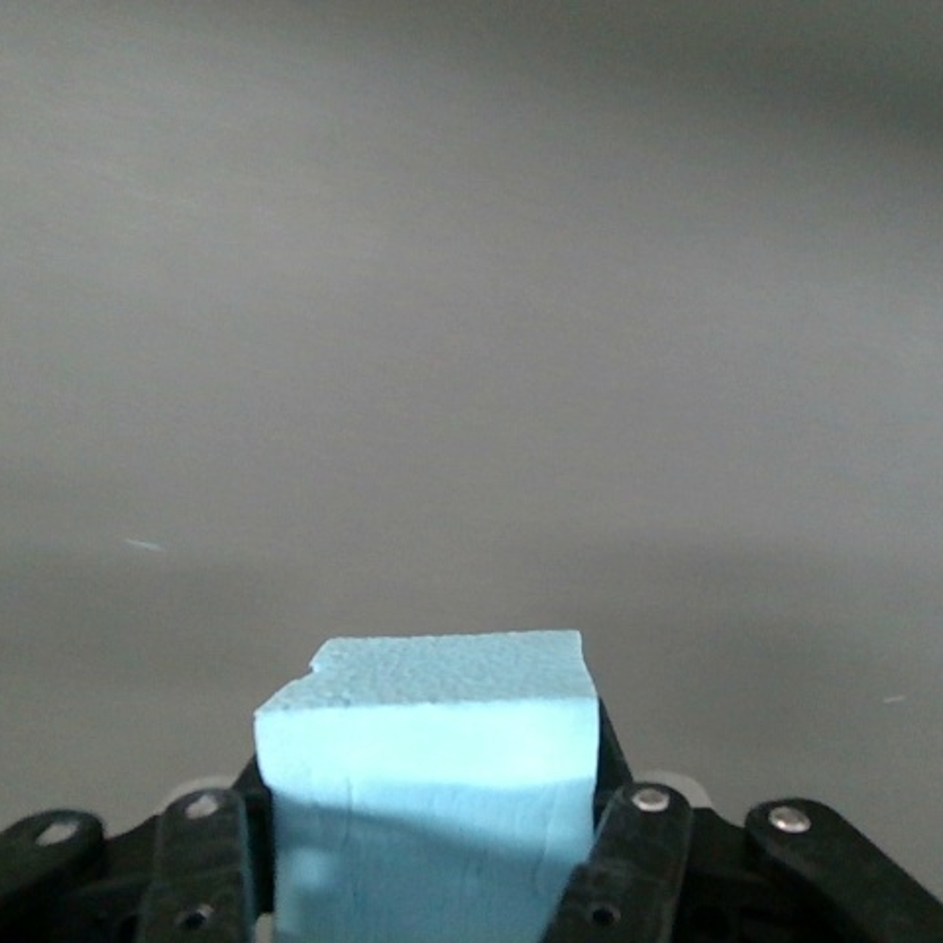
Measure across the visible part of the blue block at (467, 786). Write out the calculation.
Actual span ≈ 5.4 cm
Opposite edges: (270, 786), (594, 786)
Span in pixels = 594 - 270 = 324 px
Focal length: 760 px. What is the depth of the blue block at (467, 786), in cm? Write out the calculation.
Distance from the camera = focal length * actual span / span in pixels = 760 * 5.4 / 324 = 12.7 cm
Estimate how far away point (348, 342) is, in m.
0.396
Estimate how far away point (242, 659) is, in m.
0.419
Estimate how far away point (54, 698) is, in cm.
41.9
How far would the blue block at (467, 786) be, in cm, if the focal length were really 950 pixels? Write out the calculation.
Distance from the camera = focal length * actual span / span in pixels = 950 * 5.4 / 324 = 15.8 cm
